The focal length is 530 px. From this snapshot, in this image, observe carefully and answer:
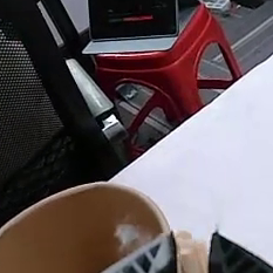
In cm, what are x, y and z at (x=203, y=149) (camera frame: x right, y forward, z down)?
(5.5, 44.0, 1.1)

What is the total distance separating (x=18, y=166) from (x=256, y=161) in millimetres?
348

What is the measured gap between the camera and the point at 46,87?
0.62 meters

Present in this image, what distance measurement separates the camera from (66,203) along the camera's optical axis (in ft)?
0.70

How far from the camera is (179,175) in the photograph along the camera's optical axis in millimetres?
431

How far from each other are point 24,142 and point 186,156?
272 millimetres

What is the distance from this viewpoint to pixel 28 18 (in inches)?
21.98

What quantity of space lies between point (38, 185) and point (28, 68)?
0.517 ft

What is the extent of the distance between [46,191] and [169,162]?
272 mm

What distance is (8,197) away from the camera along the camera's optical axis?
67.8cm

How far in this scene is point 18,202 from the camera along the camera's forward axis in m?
0.67

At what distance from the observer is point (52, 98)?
2.077ft

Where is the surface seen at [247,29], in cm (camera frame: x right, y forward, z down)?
(38.6, 182.8, -37.1)

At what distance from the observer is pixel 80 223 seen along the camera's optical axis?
0.709 feet
